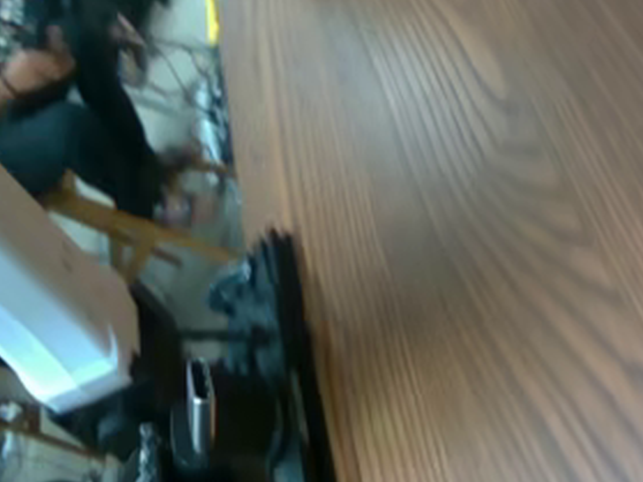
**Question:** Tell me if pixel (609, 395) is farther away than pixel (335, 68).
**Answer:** no

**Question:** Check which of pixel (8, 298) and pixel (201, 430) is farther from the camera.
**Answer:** pixel (8, 298)

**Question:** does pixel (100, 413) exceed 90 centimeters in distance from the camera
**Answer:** no

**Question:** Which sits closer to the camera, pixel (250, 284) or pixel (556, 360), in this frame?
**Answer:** pixel (556, 360)

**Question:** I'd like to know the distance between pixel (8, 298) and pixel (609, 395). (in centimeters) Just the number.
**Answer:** 26.3

